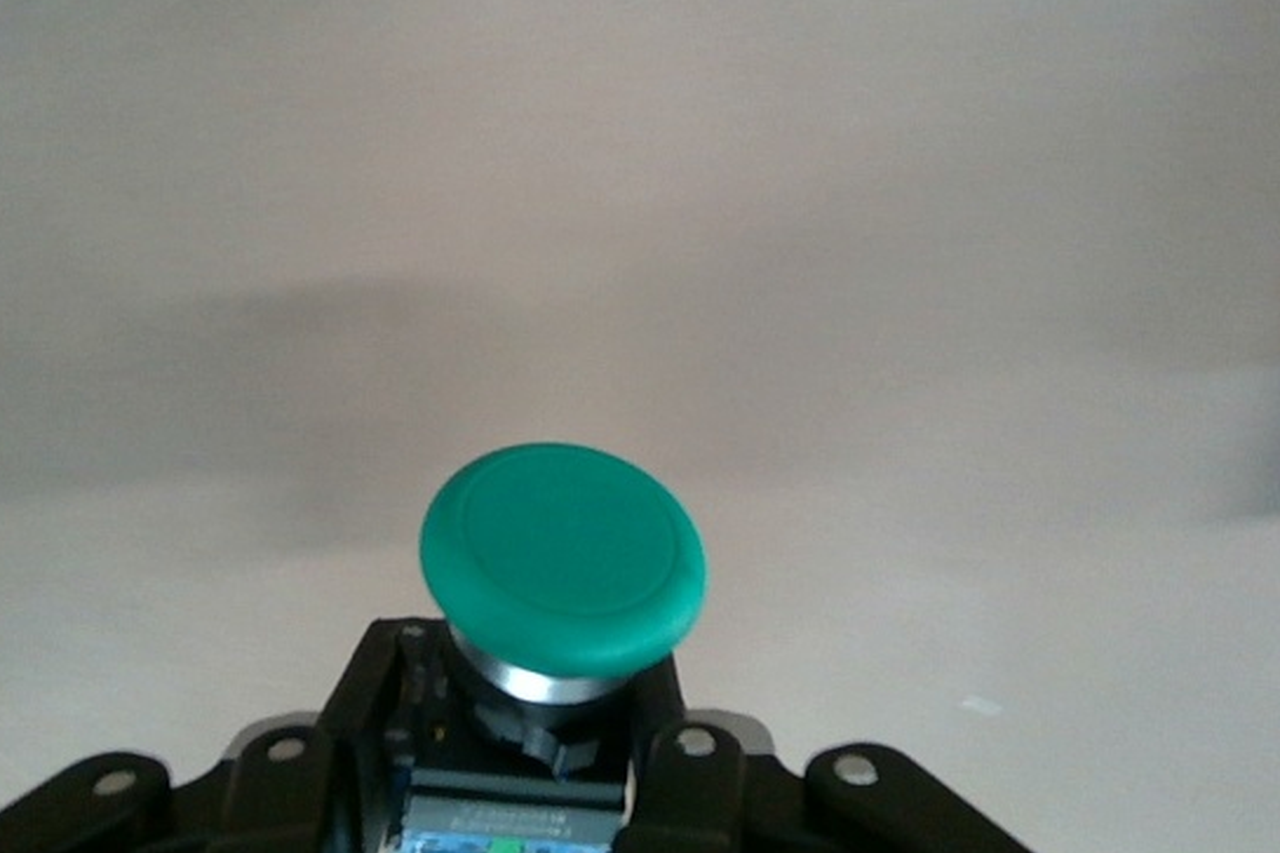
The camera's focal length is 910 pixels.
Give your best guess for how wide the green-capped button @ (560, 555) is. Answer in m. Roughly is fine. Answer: 0.04m
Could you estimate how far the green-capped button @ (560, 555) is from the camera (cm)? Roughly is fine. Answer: 13cm
